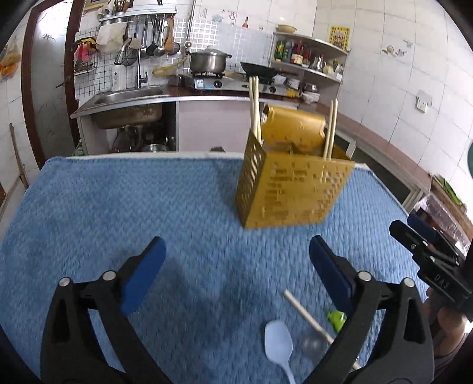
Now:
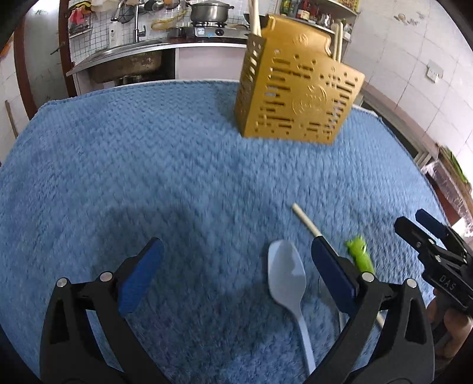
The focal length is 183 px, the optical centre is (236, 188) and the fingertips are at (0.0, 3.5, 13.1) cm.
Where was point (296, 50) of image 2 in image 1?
[292, 158]
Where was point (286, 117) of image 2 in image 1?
[282, 211]
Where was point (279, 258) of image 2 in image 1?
[272, 332]
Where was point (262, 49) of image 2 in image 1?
[262, 162]
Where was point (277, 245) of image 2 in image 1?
[271, 323]
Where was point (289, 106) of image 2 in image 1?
[284, 204]
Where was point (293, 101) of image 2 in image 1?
[288, 199]
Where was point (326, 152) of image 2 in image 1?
[316, 232]
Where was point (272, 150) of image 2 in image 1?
[269, 241]
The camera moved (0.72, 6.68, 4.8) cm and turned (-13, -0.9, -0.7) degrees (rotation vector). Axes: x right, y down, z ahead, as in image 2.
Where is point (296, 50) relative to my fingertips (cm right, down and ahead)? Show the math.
In image 1: (292, 158)
Lens distortion: too large to triangulate
Depth ≈ 14.2 cm
Right of the camera ≈ 6.3 cm
Down from the camera ≈ -14.4 cm
Offset = (right, down, depth) - fingertips = (6.3, -14.4, 14.2) - (0.0, 3.5, 13.1) = (6.3, -17.9, 1.1) cm
Would closing now pinch that exact spot? no
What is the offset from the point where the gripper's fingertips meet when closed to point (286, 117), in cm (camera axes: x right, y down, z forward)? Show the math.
In image 1: (282, 211)
Lens distortion: too large to triangulate
Depth ≈ 21.5 cm
Right of the camera ≈ 6.4 cm
Down from the camera ≈ -9.1 cm
Offset = (right, down, depth) - fingertips = (6.4, -9.1, 21.5) - (0.0, 3.5, 13.1) = (6.4, -12.6, 8.4) cm
Would closing now pinch that exact spot? no
